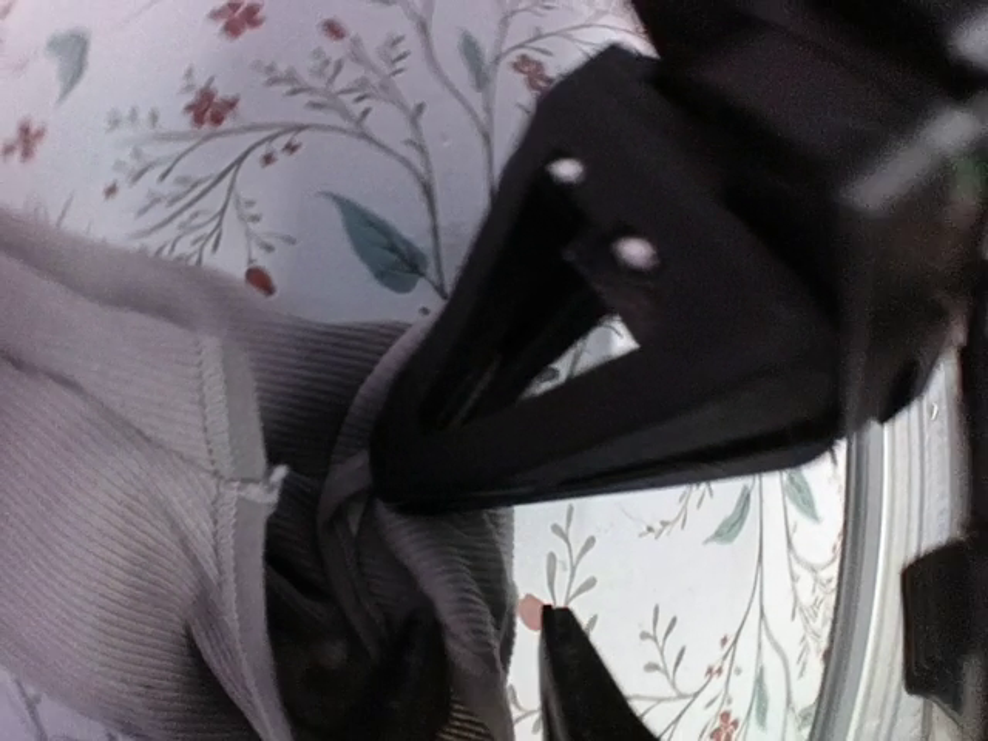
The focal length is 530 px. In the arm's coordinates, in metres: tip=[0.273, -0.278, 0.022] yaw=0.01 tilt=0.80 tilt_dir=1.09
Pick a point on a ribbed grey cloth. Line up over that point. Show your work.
Ribbed grey cloth: pixel (210, 582)
Spot straight below the gripper: (491, 629)
Error right in the picture ≈ -0.052 m
Error up in the picture ≈ 0.011 m
Picture right, in the arm's axes = (cos(yaw), sin(yaw)) = (cos(0.01), sin(0.01)) = (1.000, 0.010)
Picture up, in the arm's axes = (-sin(yaw), cos(yaw)) = (-0.010, 1.000)
Move = error right × picture right + error up × picture up = -0.052 × (1.000, 0.010) + 0.011 × (-0.010, 1.000) = (-0.052, 0.010) m
Goal = tip + move = (0.273, -0.278) + (-0.052, 0.010) = (0.221, -0.268) m
Length of the move = √((-0.052)² + 0.010²) = 0.053 m
Lined up already (within 0.02 m)? 0.053 ≥ 0.02, so no
